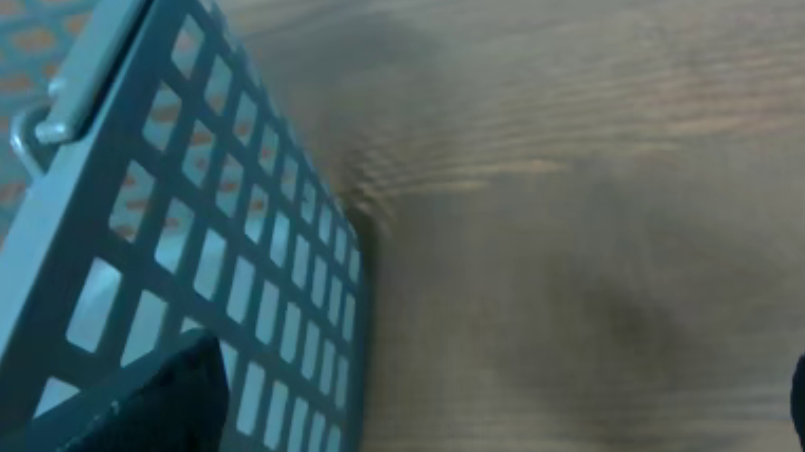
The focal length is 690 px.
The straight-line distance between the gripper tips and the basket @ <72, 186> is 14.2 cm.
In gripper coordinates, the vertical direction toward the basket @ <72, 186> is down.
